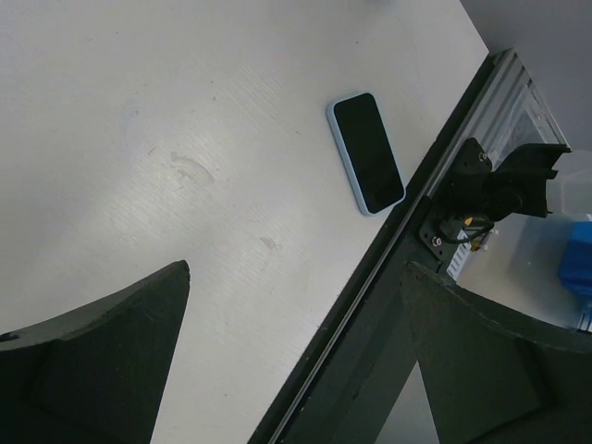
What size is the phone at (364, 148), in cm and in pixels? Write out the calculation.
Real span ~ 14.6 cm
Endpoints: (347, 97), (384, 207)
Apparent span = sqrt((384 - 347)**2 + (207 - 97)**2) = 116 px
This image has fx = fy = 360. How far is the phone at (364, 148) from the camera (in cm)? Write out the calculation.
Depth = focal length * real span / apparent span = 360 * 14.6 / 116 = 45.3 cm
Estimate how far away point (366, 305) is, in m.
0.469
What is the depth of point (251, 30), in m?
0.391
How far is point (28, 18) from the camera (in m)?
0.294
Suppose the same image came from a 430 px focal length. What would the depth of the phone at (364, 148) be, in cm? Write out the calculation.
Depth = focal length * real span / apparent span = 430 * 14.6 / 116 = 54.1 cm
